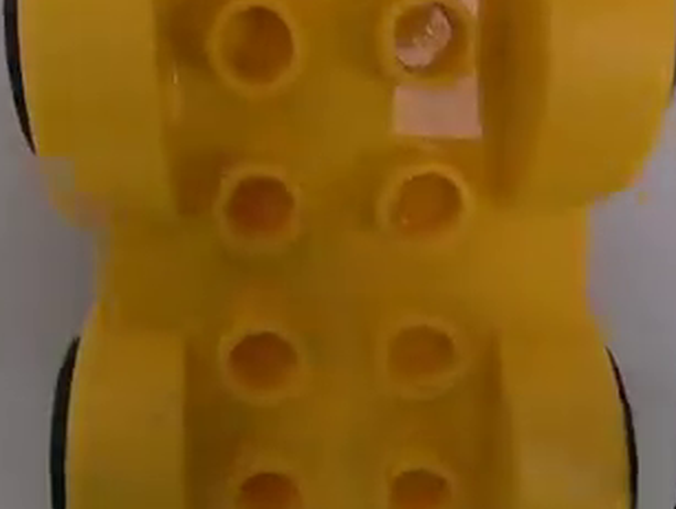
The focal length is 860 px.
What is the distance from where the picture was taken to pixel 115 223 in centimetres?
8.1

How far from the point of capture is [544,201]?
8.2 centimetres

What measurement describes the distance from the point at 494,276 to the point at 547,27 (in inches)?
1.03

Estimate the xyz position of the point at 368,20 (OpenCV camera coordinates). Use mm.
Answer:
(3, -21, 78)

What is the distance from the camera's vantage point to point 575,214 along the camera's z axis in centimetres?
8.6

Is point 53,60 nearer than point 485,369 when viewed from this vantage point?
Yes

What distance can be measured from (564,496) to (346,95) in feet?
0.139

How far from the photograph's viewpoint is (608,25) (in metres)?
0.070

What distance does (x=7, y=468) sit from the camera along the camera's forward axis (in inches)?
4.62

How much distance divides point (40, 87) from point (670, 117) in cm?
7.6

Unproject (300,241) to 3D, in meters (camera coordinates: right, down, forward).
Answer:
(-0.004, -0.001, 0.084)

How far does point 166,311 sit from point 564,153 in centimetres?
4.0

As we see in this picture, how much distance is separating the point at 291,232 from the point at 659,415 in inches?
2.65

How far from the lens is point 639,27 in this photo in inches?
2.77

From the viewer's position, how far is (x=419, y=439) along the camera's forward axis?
0.091 meters

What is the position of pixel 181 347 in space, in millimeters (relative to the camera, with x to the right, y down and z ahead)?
(-15, 9, 84)

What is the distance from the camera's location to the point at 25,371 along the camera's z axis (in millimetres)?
113

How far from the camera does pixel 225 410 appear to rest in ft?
0.289

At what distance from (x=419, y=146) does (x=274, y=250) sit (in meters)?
0.017

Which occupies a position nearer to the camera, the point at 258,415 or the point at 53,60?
the point at 53,60
